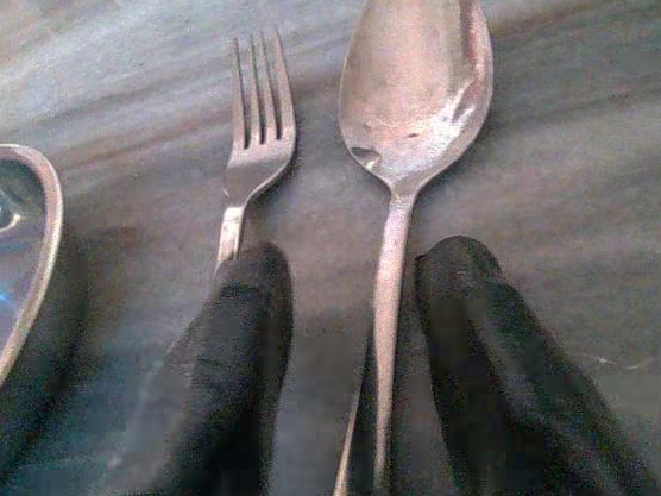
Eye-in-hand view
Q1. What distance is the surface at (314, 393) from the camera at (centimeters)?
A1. Somewhere near 9.6 centimeters.

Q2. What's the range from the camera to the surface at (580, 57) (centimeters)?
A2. It's roughly 11.2 centimeters from the lens.

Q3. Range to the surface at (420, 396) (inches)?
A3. It's 3.5 inches away.

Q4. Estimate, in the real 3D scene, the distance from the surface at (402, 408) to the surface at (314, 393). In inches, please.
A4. approx 0.7 inches

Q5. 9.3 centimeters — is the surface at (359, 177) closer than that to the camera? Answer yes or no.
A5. No

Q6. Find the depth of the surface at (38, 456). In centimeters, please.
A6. Its depth is about 11.7 centimeters.

